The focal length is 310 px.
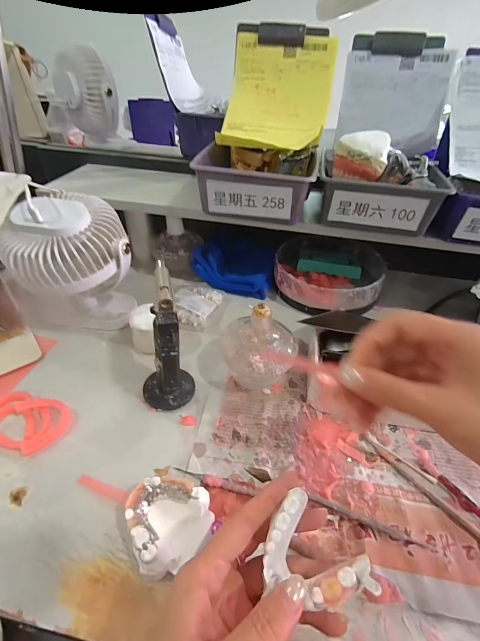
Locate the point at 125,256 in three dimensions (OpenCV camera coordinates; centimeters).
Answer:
(-14.9, -8.3, 40.2)

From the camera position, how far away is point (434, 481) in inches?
12.25

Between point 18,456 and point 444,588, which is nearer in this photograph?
point 444,588

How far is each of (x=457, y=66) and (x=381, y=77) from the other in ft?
0.343

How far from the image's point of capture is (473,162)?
16.62 inches

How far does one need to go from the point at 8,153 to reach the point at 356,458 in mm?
673

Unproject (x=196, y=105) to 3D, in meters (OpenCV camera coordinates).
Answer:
(-0.089, -0.434, 0.626)

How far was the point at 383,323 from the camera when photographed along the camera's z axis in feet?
0.654

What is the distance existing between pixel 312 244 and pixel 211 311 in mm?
277

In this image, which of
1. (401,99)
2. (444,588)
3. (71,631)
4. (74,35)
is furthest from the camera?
(74,35)

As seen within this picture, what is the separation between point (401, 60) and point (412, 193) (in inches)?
9.73

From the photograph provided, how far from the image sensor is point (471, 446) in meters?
0.168

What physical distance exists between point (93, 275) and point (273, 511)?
32.7cm

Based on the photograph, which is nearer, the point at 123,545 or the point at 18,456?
the point at 123,545

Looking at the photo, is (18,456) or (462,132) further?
(462,132)

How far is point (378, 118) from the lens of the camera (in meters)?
0.492

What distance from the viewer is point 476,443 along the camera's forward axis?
0.165 meters

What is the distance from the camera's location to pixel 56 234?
14.28 inches

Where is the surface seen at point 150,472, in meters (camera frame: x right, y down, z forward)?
(-0.089, 0.151, 0.308)

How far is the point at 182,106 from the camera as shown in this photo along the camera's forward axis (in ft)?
1.941

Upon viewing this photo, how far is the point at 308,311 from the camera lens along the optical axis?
0.499 m

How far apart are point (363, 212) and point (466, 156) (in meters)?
0.172

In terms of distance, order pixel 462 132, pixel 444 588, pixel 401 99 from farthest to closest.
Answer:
1. pixel 401 99
2. pixel 462 132
3. pixel 444 588
